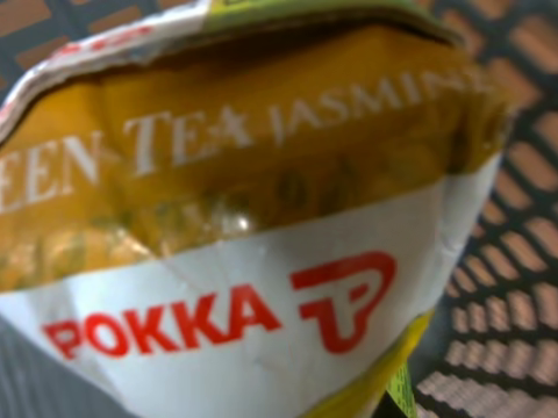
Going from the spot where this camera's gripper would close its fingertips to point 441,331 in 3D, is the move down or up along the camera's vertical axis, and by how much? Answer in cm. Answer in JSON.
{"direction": "down", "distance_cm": 5.7}

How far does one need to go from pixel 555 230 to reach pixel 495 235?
0.039 meters

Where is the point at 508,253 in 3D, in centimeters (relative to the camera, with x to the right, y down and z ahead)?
(13.2, 2.6, 21.3)

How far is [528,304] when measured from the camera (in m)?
0.205

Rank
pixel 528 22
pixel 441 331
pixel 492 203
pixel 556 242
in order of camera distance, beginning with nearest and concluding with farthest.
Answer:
pixel 528 22 → pixel 556 242 → pixel 492 203 → pixel 441 331

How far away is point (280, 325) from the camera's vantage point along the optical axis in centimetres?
6.2

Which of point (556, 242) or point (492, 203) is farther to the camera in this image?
point (492, 203)

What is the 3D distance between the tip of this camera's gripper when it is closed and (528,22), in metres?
0.156

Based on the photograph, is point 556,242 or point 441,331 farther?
point 441,331

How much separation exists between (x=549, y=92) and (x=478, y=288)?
0.445 feet

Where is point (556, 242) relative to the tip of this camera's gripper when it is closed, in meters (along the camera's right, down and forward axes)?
(0.136, -0.018, 0.086)

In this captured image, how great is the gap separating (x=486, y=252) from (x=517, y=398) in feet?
0.267

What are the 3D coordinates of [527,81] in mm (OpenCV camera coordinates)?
(108, -56, 161)

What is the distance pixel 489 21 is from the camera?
6.37 inches

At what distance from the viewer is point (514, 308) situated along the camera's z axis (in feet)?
0.708

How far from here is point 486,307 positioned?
0.239 meters

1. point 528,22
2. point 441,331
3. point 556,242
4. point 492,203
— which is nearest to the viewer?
point 528,22

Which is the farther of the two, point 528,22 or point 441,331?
point 441,331

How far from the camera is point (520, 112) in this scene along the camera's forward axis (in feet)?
0.562

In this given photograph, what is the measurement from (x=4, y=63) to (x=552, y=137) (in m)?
0.265

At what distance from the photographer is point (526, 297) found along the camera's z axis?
20.6cm

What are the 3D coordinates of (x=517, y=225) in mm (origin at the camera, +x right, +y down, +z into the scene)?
(130, 9, 201)

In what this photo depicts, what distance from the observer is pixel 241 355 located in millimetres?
62

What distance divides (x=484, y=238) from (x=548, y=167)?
0.068 metres

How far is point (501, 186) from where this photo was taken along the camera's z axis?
0.660ft
